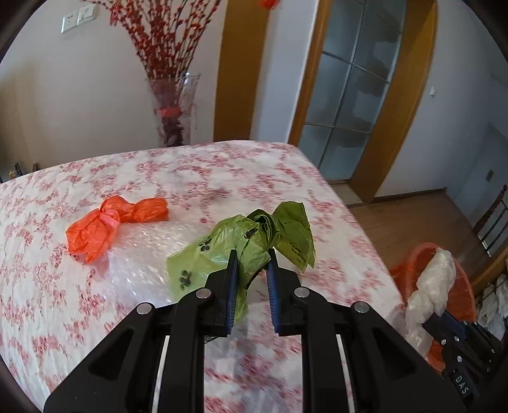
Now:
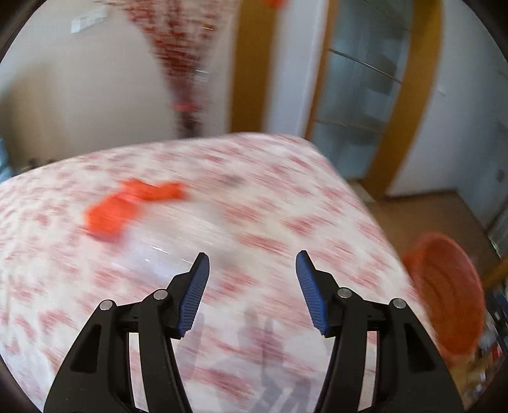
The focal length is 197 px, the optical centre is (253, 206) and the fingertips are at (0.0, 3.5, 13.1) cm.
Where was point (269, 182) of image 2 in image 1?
[257, 196]
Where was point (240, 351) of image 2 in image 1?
[228, 378]
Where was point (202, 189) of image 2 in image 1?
[185, 205]
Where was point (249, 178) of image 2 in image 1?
[235, 191]
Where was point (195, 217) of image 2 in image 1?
[177, 238]
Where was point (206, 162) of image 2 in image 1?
[191, 173]
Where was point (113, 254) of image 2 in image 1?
[96, 278]
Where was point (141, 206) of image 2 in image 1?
[123, 226]
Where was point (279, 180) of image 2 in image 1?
[267, 193]
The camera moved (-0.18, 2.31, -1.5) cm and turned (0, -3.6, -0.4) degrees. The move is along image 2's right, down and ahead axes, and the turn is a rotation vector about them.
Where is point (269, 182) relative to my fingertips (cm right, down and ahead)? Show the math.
Match in image 1: (257, 196)
Lens distortion: small
Corrected for the turn = (257, 196) rotated by (0, 3.6, 0.4) degrees = (269, 196)
Shift in y = 196 - 182 = 14 px
Pixels from centre = 196 - 206 = -10 px
Depth = (focal length * move down - pixels from centre * move ahead) / shift = (197 * 2.31 - (-10) * (-1.5)) / 14 = (455.07 - 15) / 14 = 440.07 / 14 = 31.4 cm
Right of the camera = (x - centre x) * depth / focal length = (269 - 253) * 31.4 / 197 = 2.6 cm
Down from the camera = (y - centre y) * depth / focal length = (182 - 206) * 31.4 / 197 = -3.8 cm
From the fingertips = (right, down, depth) - fingertips = (2.6, -3.8, 31.4) - (0.0, 3.5, 13.1) = (2.6, -7.3, 18.3) cm
Between the fingers? no
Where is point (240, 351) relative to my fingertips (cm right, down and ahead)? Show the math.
Match in image 1: (228, 378)
Lens distortion: too large to triangulate
Depth: about 13.7 cm
Right of the camera: about -1.2 cm
Down from the camera: about 12.7 cm
From the fingertips = (right, down, depth) - fingertips = (-1.2, 12.7, 13.7) - (0.0, 3.5, 13.1) = (-1.2, 9.2, 0.6) cm
Between the fingers? no
